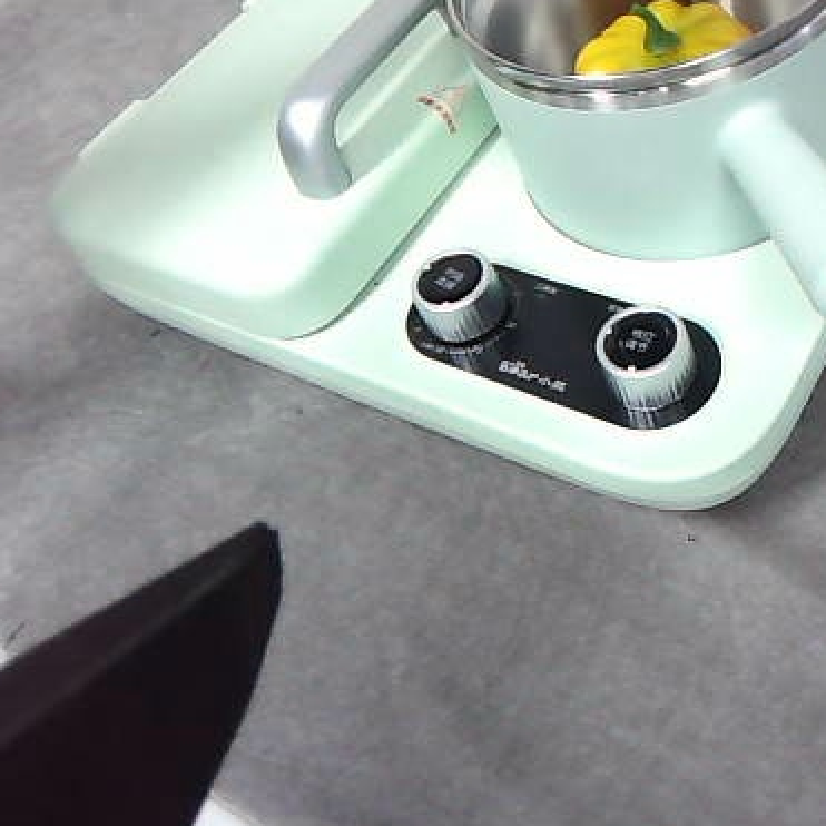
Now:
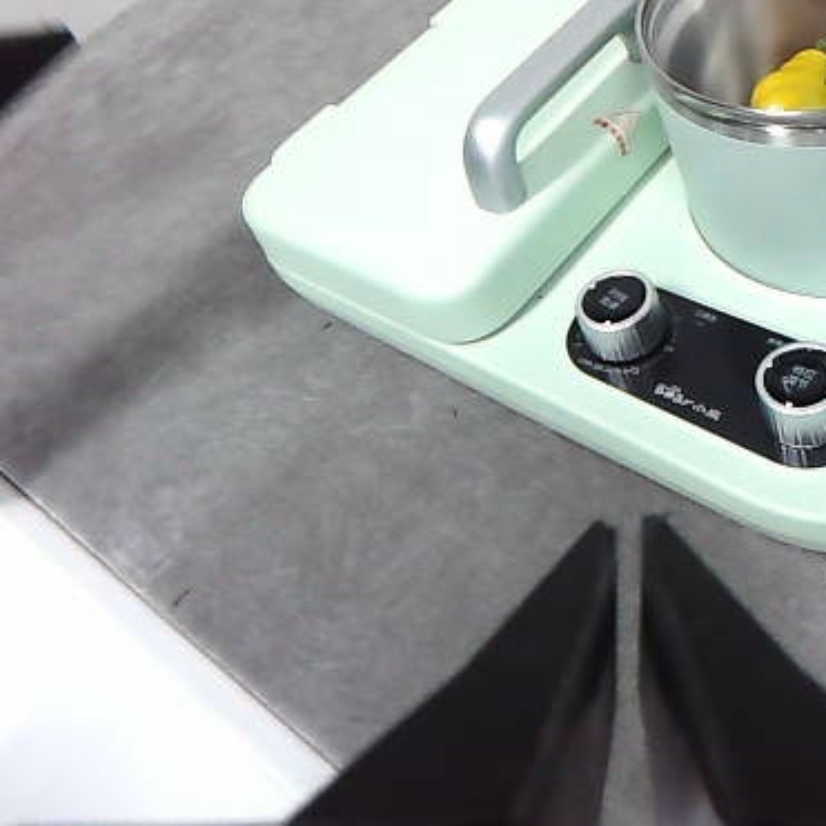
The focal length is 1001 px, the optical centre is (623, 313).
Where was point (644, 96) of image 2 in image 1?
[467, 70]
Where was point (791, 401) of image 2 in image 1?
[632, 365]
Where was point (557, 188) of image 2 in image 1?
[384, 169]
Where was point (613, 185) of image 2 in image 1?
[444, 164]
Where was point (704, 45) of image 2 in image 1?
[523, 15]
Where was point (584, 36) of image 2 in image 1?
[398, 12]
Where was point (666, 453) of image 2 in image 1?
[514, 428]
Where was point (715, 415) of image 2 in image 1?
[560, 386]
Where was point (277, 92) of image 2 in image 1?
[86, 91]
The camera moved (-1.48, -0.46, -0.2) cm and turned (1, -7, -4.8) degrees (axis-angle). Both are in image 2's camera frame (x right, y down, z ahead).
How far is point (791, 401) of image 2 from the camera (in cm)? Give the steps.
Match in image 1: (632, 365)
Lens distortion: small
With the camera's turn undone = (632, 365) rotated by (-1, 7, 4.8) degrees = (750, 389)
Shift in x = 750 - 791 = -41 px
Pixels from centre = 750 - 623 = 127 px
Depth = (focal length * move right - pixels from centre * move ahead) / shift = (1001 * (-1.48) - 127 * (-0.2)) / (-41) = (-1481.48 - (-25.4)) / (-41) = -1456.08 / (-41) = 35.5 cm
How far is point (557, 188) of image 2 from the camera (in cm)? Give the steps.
Match in image 1: (384, 169)
Lens distortion: small
With the camera's turn undone = (384, 169) rotated by (-1, 7, 4.8) degrees = (522, 176)
Shift in x = 522 - 557 = -35 px
Pixels from centre = 522 - 623 = -101 px
Depth = (focal length * move right - pixels from centre * move ahead) / shift = (1001 * (-1.48) - (-101) * (-0.2)) / (-35) = (-1481.48 - 20.2) / (-35) = -1501.68 / (-35) = 42.9 cm
